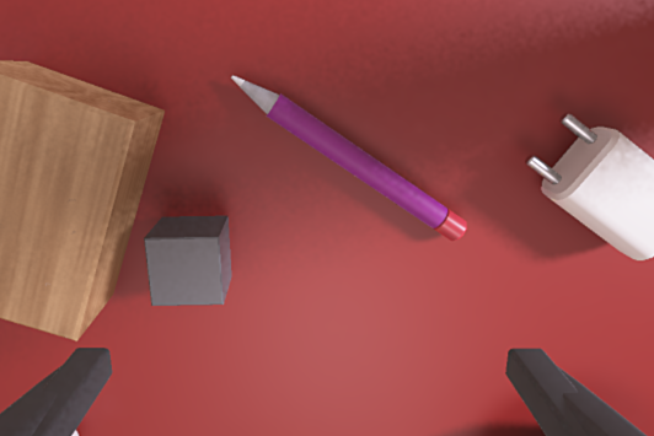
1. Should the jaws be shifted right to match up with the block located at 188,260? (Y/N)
N
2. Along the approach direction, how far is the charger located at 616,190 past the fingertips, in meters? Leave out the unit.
0.07
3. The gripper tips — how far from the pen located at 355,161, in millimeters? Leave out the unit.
87
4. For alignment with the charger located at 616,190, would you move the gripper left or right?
right
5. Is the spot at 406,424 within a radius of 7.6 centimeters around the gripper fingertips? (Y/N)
N
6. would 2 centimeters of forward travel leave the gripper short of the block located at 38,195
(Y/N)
Y
